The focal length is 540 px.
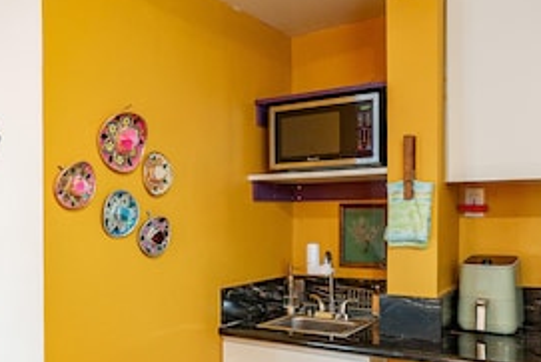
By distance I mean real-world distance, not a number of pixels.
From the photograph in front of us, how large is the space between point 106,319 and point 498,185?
1.65 m

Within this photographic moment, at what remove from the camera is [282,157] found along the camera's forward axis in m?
2.36

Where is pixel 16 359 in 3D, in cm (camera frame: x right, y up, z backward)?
(-76, -53, -153)

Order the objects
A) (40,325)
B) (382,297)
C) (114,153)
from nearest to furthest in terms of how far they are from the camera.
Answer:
(40,325), (114,153), (382,297)

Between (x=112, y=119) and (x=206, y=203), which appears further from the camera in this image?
(x=206, y=203)

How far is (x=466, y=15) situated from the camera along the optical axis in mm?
2096

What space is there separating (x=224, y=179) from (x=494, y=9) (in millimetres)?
1180

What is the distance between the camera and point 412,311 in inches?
80.1

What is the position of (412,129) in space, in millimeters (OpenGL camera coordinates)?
(514, 182, -2073)

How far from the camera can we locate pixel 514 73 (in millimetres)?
2018

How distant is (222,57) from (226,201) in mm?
608

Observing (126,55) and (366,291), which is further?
(366,291)

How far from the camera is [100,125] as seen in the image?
172cm

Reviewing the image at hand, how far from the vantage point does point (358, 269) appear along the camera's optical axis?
2570mm

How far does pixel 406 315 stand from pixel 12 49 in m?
1.62

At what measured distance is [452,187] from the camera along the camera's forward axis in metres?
2.23

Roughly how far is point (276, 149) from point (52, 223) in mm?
1094

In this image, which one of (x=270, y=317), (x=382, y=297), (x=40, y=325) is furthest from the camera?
(x=270, y=317)

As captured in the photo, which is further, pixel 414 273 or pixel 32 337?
pixel 414 273

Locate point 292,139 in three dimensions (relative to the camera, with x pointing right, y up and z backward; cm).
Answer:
(8, 17, -234)

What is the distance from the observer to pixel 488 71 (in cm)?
206

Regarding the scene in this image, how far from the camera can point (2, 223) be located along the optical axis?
158 centimetres

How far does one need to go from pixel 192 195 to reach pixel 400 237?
804 mm
